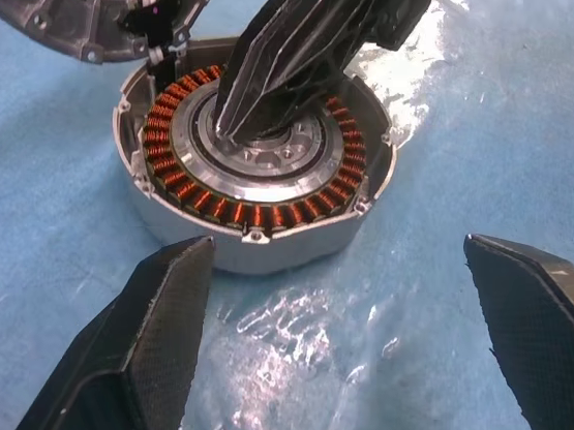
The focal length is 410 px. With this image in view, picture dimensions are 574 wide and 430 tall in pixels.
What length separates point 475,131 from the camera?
0.705ft

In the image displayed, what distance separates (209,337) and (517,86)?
0.236 metres

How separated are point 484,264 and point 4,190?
158mm

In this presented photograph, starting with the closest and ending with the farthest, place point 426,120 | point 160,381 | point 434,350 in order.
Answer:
point 160,381 < point 434,350 < point 426,120

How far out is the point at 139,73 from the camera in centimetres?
13.8

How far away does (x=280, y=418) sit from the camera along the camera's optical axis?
123 millimetres

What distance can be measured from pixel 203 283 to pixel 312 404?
0.196 ft

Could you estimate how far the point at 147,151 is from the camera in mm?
128

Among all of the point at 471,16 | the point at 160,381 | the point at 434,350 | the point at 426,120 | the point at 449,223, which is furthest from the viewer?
the point at 471,16

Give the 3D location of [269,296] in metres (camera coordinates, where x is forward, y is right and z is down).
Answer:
(0.143, -0.006, 0.028)

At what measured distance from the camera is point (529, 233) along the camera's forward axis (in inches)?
7.15

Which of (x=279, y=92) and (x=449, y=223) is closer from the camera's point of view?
(x=279, y=92)

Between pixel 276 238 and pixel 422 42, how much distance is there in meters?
0.199

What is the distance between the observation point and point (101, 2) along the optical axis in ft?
0.405

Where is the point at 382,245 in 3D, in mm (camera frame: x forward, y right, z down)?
(163, 38, 12)

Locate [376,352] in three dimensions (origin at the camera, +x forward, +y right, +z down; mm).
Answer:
(139, 31, 47)

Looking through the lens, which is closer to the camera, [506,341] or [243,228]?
[506,341]

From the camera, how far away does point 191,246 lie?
0.091 meters

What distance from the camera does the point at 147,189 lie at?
0.118m

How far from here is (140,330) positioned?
2.51 inches

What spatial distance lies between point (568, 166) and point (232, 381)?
0.204m

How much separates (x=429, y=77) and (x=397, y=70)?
0.020 meters

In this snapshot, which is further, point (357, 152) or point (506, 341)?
point (357, 152)
